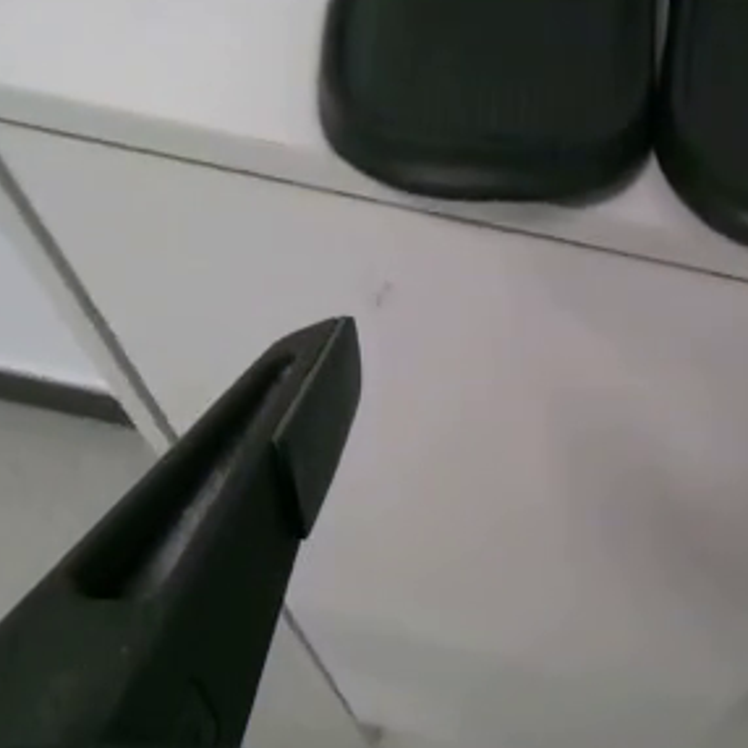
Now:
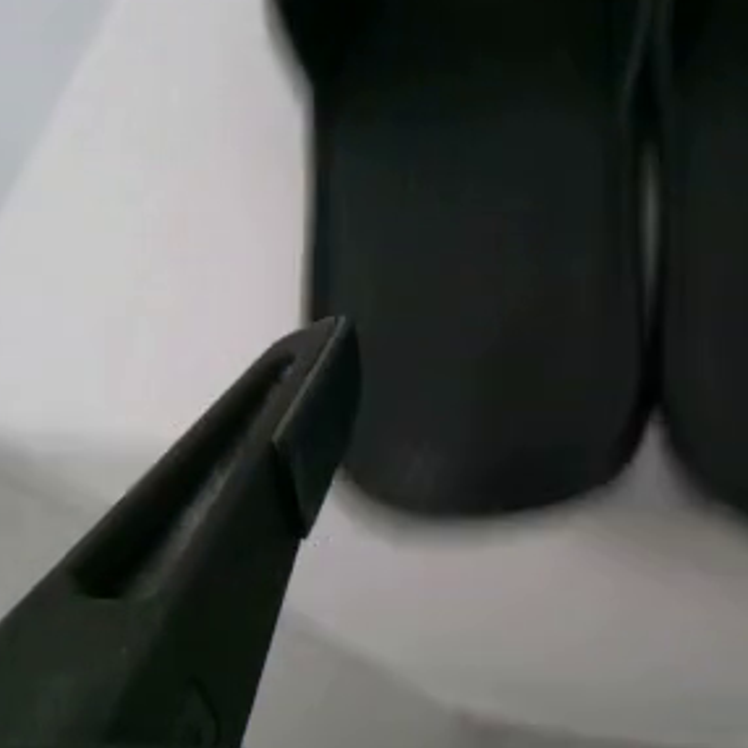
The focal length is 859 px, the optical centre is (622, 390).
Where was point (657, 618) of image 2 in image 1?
[642, 316]
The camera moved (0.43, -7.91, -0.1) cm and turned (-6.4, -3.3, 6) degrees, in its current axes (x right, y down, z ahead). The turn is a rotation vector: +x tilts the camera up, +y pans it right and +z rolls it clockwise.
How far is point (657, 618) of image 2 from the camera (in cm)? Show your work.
Same point in image 1: (642, 316)
Lens distortion: small
Without the rotation = (642, 316) rotated by (6.4, 3.3, -6) degrees = (679, 213)
Disparity in y = 213 - 618 = -405 px
Pixels from centre = 213 - 390 = -177 px
Depth = (focal length * move down - pixels from centre * move ahead) / disparity = (859 * (-7.91) - (-177) * (-0.1)) / (-405) = (-6794.69 - 17.7) / (-405) = -6812.39 / (-405) = 16.8 cm
